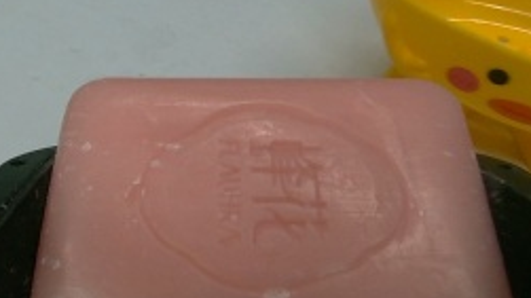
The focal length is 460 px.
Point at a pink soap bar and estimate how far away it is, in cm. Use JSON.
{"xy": [269, 235], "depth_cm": 7.3}
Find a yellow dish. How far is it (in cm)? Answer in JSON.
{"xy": [519, 1], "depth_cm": 16.6}
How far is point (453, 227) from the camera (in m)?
0.074
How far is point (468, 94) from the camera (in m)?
0.137
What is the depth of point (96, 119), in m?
0.083
